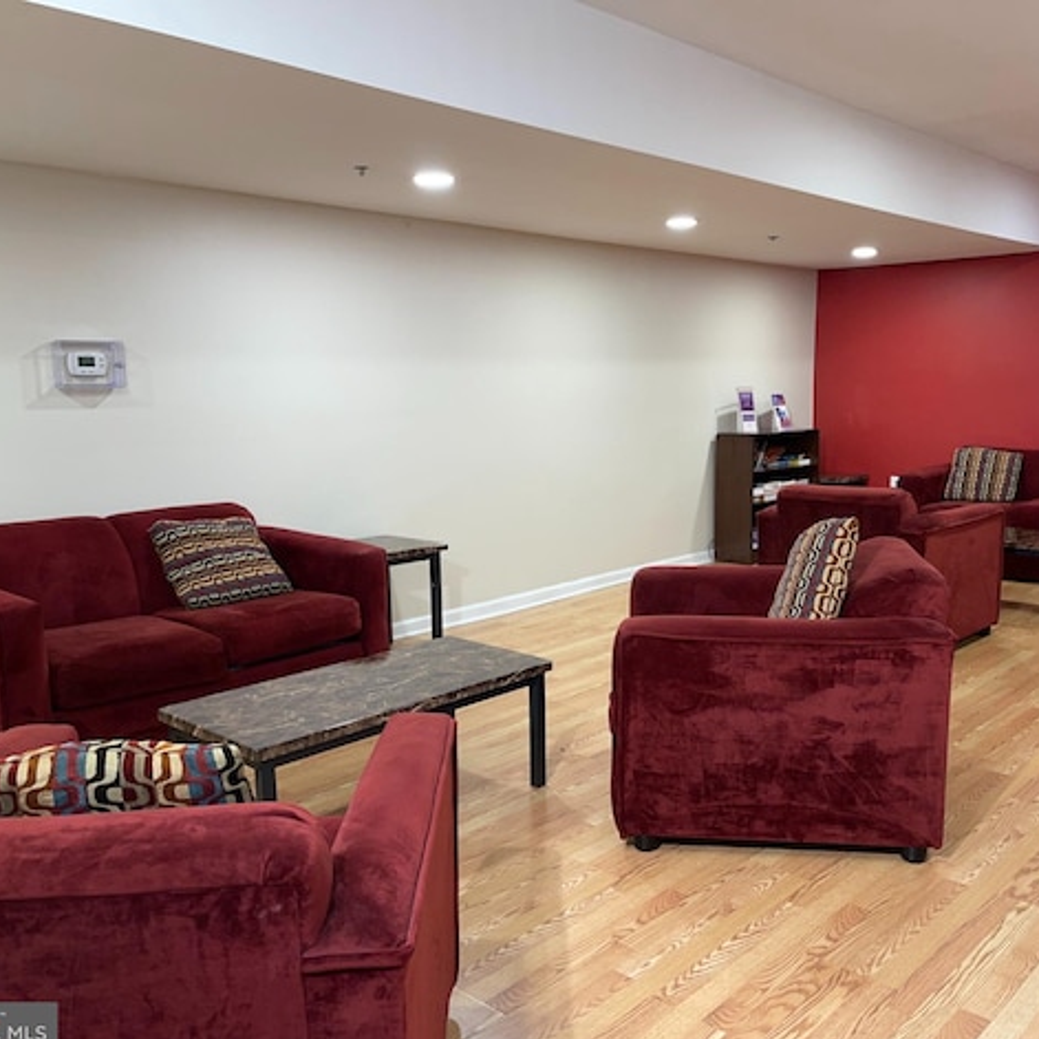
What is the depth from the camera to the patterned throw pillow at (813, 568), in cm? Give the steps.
Opposite edges: (836, 517), (802, 619)
Physical size across the line of sight ≈ 30.7 cm
Size in pixels = sqrt((836 - 802)^2 + (619 - 517)^2) = 108 px
Focal length ≈ 1030 px
Distance = focal length * physical size / size in pixels = 1030 * 30.7 / 108 = 292.8 cm
